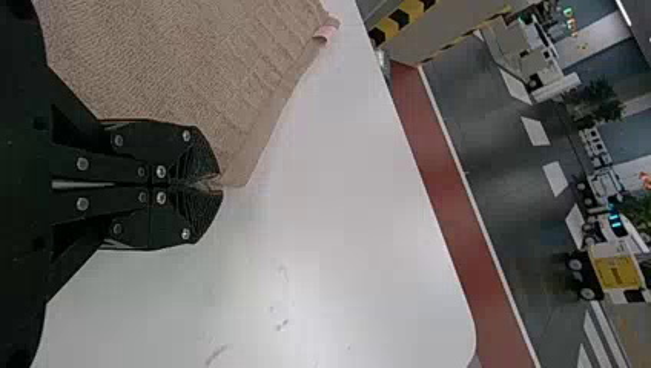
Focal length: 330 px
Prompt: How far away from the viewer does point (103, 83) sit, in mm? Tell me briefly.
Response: Seen from the camera, point (103, 83) lies at a depth of 202 millimeters.

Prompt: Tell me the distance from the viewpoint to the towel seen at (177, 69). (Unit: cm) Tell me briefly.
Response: From the viewpoint of this photo, the towel seen at (177, 69) is 24.0 centimeters away.

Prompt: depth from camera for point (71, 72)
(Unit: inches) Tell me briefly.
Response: In camera coordinates, point (71, 72) has a depth of 7.5 inches.

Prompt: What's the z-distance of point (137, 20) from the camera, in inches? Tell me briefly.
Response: Along the camera's viewing axis, point (137, 20) is 9.1 inches out.

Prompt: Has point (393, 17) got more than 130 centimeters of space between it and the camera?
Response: Yep

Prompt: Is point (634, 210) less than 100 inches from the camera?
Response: Nope

